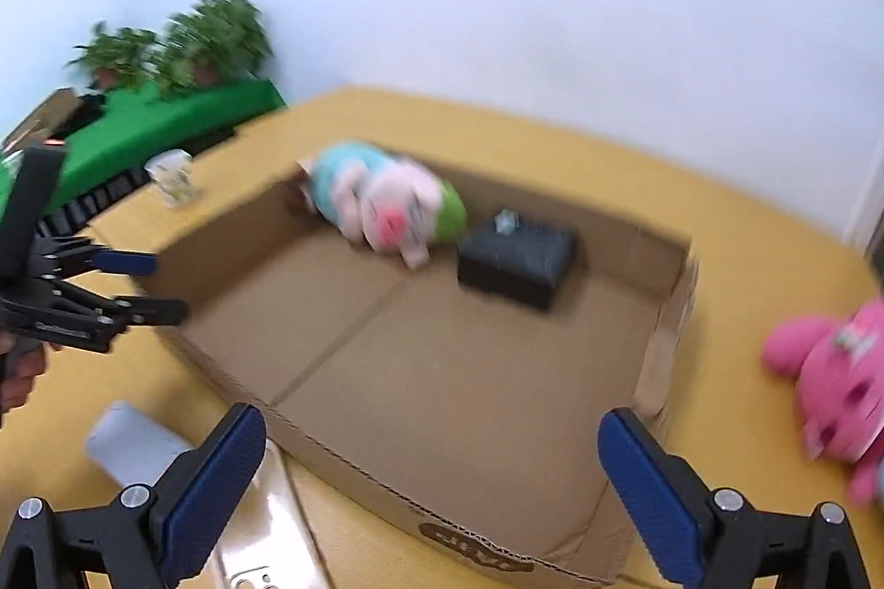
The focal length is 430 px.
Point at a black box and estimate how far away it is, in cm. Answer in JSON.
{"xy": [517, 254], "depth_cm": 39.5}
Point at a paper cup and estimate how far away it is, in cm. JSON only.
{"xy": [174, 175], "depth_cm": 53.6}
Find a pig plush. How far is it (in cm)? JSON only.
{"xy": [385, 199], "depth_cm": 41.2}
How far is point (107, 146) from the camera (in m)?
0.853
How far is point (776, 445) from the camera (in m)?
0.273
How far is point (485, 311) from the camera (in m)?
0.400
